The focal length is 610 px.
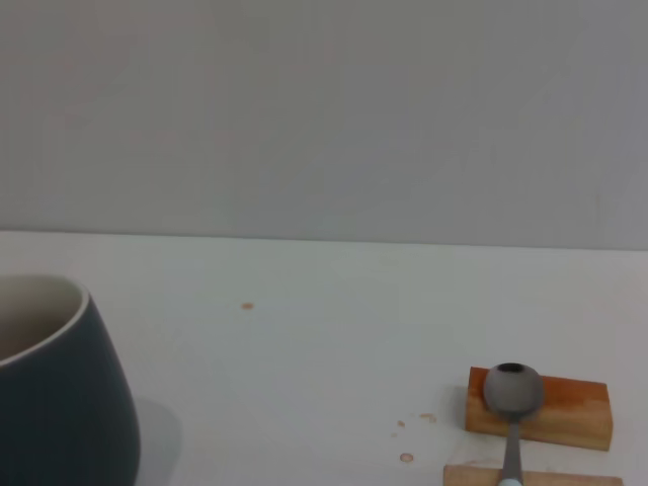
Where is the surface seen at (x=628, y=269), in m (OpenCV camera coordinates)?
(0.203, 0.017, 0.424)

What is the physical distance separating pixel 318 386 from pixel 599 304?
0.19 m

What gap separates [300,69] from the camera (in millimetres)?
429

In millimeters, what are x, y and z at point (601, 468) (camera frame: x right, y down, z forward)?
(113, 94, 259)

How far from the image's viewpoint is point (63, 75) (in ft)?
1.54

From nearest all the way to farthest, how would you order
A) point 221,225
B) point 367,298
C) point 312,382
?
point 312,382 < point 367,298 < point 221,225

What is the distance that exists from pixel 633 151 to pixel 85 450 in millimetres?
373

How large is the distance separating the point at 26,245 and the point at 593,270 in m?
0.44

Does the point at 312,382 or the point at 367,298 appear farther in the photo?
the point at 367,298

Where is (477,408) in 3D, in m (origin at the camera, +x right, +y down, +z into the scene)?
(0.066, 0.074, 0.276)

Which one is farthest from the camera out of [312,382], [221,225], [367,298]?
[221,225]

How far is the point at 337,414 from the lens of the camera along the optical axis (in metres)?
0.30

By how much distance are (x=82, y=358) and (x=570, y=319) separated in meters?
0.28

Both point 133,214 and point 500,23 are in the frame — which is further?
point 133,214

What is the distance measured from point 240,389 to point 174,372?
0.138ft

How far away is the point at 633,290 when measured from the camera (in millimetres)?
399

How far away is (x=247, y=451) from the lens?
27.6 cm

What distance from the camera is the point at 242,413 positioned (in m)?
0.30

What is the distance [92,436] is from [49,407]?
0.02 metres

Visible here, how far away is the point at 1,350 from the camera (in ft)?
0.85

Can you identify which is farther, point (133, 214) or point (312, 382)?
point (133, 214)

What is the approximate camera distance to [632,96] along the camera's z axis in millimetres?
397

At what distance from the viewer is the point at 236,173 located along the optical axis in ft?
1.57
